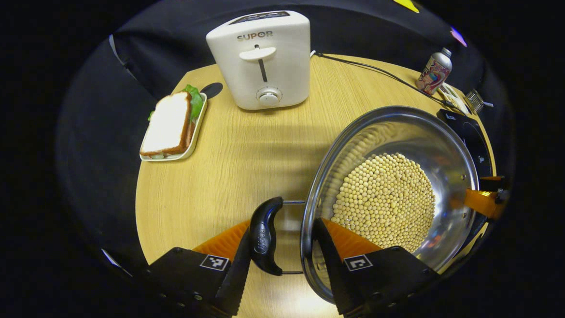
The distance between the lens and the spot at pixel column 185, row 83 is 30 cm.
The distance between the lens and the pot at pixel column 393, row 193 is 16 cm.
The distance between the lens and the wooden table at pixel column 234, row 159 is 20 cm.
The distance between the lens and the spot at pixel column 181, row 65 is 31 cm.
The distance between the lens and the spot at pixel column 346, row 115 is 21 cm.
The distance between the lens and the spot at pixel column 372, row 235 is 14 cm.
